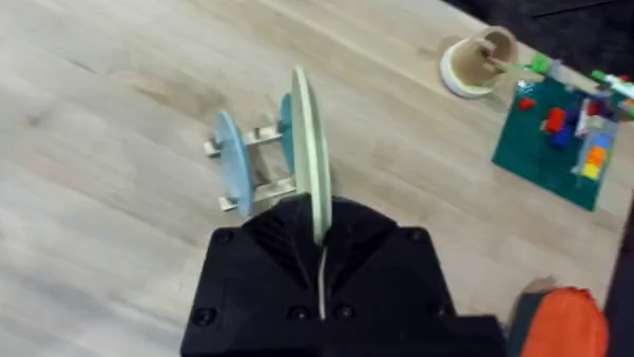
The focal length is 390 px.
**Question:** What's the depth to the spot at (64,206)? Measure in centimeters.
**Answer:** 43.8 cm.

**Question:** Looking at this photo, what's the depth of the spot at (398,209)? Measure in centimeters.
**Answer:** 49.7 cm.

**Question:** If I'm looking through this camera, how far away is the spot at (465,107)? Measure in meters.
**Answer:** 0.533 m.

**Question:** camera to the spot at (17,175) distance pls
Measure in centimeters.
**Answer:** 43.5 cm.

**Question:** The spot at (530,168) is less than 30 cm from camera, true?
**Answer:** No.

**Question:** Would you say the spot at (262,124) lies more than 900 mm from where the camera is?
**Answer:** No.

